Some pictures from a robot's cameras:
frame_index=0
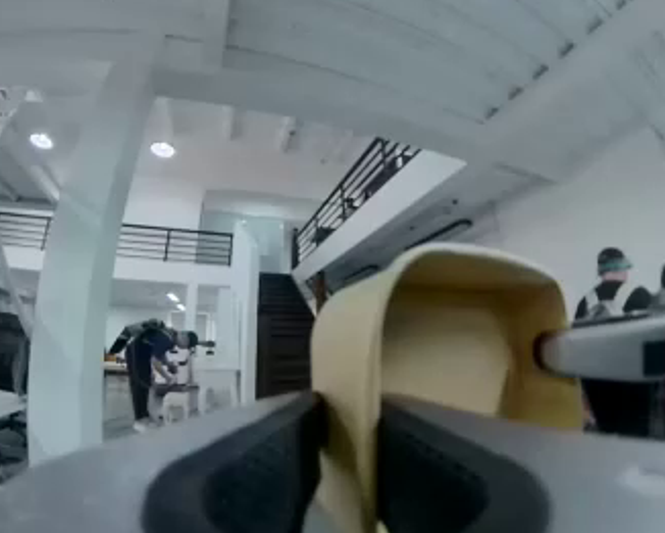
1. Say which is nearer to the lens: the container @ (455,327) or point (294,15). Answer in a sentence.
Comparing the container @ (455,327) and point (294,15), the smaller distance from the camera belongs to the container @ (455,327).
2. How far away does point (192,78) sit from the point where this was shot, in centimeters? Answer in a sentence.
The range from the camera to point (192,78) is 141 cm.
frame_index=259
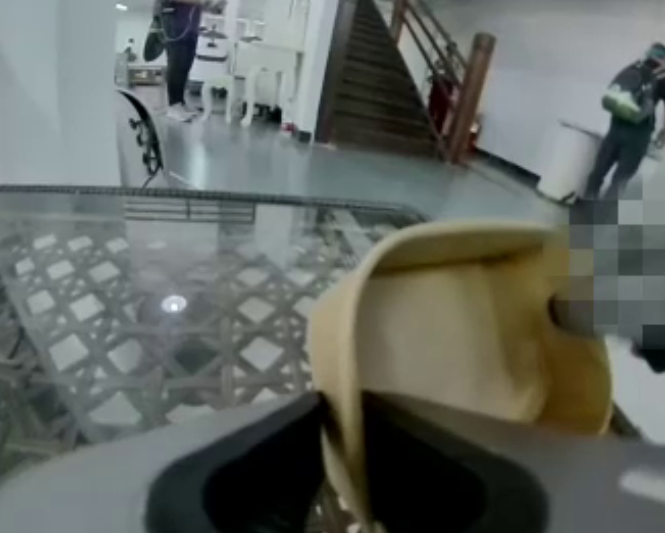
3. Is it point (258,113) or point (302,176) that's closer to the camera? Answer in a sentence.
When point (258,113) and point (302,176) are compared by distance to the camera, the closer is point (302,176).
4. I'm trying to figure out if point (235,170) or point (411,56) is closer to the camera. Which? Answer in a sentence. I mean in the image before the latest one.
Between point (235,170) and point (411,56), the one closer to the camera is point (411,56).
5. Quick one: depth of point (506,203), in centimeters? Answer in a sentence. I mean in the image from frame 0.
Seen from the camera, point (506,203) lies at a depth of 340 cm.
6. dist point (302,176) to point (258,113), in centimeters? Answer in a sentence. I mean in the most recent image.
Point (302,176) and point (258,113) are 183 cm apart.
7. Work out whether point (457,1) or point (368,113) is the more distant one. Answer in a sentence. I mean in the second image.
Of the two, point (457,1) and point (368,113), the farther is point (457,1).
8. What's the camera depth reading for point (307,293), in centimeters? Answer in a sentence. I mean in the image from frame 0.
Looking through the camera, point (307,293) is about 663 cm away.
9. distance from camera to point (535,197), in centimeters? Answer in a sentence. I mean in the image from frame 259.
The distance between the camera and point (535,197) comes out to 254 cm.
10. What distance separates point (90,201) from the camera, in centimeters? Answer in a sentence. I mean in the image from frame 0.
The camera is separated from point (90,201) by 104 cm.
